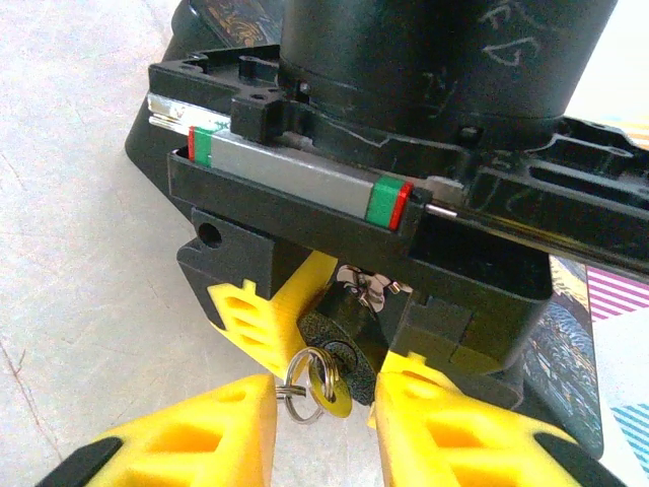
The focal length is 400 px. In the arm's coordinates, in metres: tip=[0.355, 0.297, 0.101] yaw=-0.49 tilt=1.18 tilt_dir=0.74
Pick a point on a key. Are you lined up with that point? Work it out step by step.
Key: at (335, 390)
Going straight down, the gripper lands at: (326, 395)
Gap right in the picture ≈ 0.011 m
Gap up in the picture ≈ 0.005 m
Picture right, in the arm's axes = (cos(yaw), sin(yaw)) = (cos(-0.49), sin(-0.49)) = (0.882, -0.471)
Picture up, in the arm's axes = (-sin(yaw), cos(yaw)) = (0.471, 0.882)
Move = gap right * picture right + gap up * picture up = 0.011 * (0.882, -0.471) + 0.005 * (0.471, 0.882) = (0.012, -0.001) m
Goal = tip + move = (0.355, 0.297) + (0.012, -0.001) = (0.367, 0.296) m
Distance to move = sqrt(0.012^2 + (-0.001)^2) = 0.012 m
Lined up (within 0.02 m)? 0.012 < 0.02, so yes
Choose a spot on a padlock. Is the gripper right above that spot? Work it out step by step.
Padlock: at (343, 327)
Going straight down, the gripper lands at: (326, 395)
Gap right in the picture ≈ 0.004 m
Gap up in the picture ≈ 0.017 m
Picture right, in the arm's axes = (cos(yaw), sin(yaw)) = (cos(-0.49), sin(-0.49)) = (0.882, -0.471)
Picture up, in the arm's axes = (-sin(yaw), cos(yaw)) = (0.471, 0.882)
Move = gap right * picture right + gap up * picture up = 0.004 * (0.882, -0.471) + 0.017 * (0.471, 0.882) = (0.012, 0.013) m
Goal = tip + move = (0.355, 0.297) + (0.012, 0.013) = (0.367, 0.310) m
Distance to move = sqrt(0.012^2 + 0.013^2) = 0.018 m
Lined up (within 0.02 m)? 0.018 < 0.02, so yes
